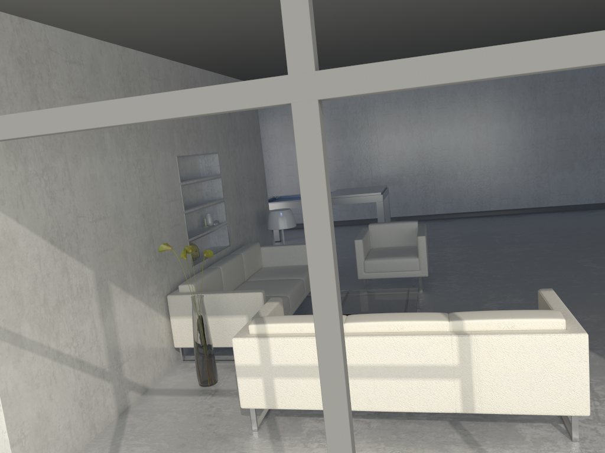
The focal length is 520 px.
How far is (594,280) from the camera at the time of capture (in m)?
5.32

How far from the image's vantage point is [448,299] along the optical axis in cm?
520

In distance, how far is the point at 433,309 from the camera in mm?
4956

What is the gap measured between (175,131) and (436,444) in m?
3.21

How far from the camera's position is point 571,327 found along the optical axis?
2678 mm

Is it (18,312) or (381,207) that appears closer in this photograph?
(18,312)

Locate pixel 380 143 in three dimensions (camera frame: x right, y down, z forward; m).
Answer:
(1.49, -1.60, 10.02)

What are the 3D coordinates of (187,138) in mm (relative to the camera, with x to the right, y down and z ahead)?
(-1043, -802, 4755)

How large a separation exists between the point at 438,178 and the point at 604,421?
735 centimetres

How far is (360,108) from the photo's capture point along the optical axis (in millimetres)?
9985

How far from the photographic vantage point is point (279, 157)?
10.5m

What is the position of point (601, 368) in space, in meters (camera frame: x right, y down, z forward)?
(1.97, 0.94, 3.45)

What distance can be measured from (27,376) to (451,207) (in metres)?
8.41

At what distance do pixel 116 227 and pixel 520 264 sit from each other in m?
4.68

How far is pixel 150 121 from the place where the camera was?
1005 mm

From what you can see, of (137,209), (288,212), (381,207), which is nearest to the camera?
(137,209)

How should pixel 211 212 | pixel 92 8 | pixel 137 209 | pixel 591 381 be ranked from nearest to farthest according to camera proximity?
pixel 92 8, pixel 591 381, pixel 137 209, pixel 211 212

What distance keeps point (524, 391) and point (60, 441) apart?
8.36 ft

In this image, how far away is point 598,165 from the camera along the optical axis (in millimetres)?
9201

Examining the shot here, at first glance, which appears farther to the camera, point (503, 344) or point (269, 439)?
point (269, 439)

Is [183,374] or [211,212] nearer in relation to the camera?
[183,374]

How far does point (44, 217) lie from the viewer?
116 inches

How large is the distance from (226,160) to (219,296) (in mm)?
2031
